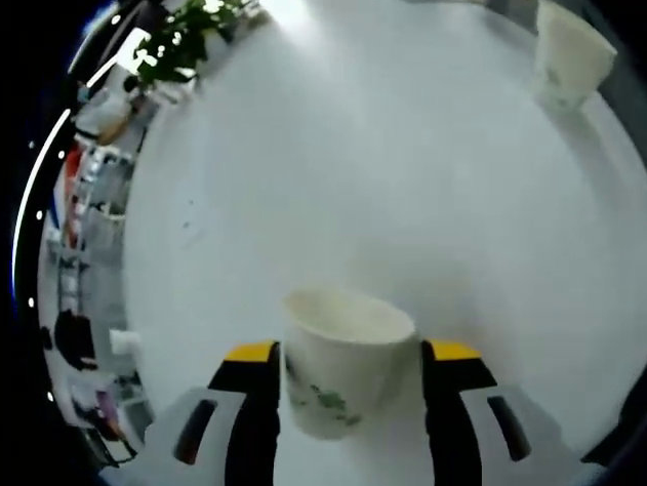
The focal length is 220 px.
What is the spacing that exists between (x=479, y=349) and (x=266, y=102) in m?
0.348

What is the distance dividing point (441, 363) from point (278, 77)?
1.189ft

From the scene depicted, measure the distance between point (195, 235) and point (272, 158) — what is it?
15.0 cm

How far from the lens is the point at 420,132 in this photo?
0.479 ft

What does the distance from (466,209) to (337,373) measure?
129mm

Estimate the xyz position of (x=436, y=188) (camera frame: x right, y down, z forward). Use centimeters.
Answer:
(7.9, -4.0, 13.6)

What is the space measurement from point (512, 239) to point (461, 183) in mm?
54

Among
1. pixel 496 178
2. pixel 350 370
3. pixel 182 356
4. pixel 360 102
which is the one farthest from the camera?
pixel 182 356

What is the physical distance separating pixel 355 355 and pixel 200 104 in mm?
571

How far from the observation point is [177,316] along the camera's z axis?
0.265 metres

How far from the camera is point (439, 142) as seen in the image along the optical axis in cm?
13.8

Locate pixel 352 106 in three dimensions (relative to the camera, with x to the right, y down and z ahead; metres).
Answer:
(0.024, -0.132, 0.179)

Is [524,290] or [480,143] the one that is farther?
[480,143]

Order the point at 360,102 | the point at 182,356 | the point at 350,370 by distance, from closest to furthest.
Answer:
the point at 350,370 < the point at 360,102 < the point at 182,356

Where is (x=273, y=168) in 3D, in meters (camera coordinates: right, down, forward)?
(-0.052, -0.075, 0.208)

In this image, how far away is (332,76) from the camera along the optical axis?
199 mm

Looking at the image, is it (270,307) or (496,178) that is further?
(270,307)

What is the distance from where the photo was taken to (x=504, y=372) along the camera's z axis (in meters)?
0.091

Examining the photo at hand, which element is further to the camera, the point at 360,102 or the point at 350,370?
the point at 360,102

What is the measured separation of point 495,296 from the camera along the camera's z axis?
107mm

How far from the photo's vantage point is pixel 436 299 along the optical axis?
0.412 ft

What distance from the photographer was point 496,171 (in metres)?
0.116

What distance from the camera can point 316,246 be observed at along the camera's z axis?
0.562 feet
